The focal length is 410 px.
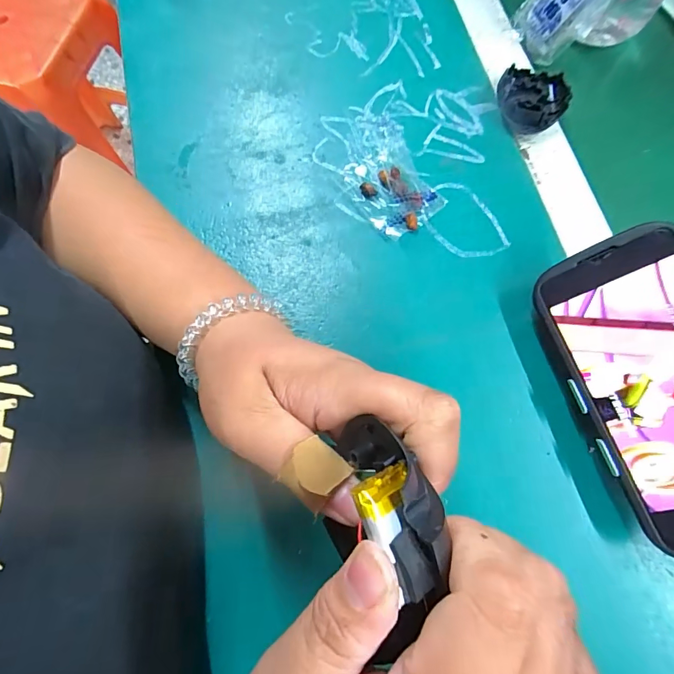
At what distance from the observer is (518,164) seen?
320 millimetres

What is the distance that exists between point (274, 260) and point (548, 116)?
0.798 ft

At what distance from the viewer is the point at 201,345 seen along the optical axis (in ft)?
0.61

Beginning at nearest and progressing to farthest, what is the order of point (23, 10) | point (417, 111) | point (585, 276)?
point (585, 276) < point (417, 111) < point (23, 10)

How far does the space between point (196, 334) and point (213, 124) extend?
232 millimetres

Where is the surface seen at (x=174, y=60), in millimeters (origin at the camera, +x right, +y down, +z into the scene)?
(-144, -245, 362)

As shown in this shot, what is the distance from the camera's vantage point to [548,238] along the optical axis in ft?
0.99

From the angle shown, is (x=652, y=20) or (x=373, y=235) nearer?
(x=373, y=235)

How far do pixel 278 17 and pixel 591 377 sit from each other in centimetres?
39.9

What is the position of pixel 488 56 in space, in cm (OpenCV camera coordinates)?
(13.4, -24.8, 36.1)

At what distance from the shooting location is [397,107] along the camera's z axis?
0.34 metres

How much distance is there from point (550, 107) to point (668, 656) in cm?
37.3

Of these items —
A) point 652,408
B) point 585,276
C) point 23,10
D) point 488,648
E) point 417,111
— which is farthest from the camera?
point 23,10

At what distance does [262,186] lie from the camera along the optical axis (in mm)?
320

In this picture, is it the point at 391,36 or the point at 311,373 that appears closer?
the point at 311,373

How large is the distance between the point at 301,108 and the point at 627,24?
29.0 centimetres

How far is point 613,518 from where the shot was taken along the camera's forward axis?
0.24 metres

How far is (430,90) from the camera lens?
33.9cm

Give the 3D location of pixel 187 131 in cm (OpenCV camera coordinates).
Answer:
(-12.3, -16.9, 33.5)

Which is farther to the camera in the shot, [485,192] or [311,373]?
[485,192]

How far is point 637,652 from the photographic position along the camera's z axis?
8.88 inches

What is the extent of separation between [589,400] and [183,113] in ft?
1.23

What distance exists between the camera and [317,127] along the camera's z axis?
13.00 inches
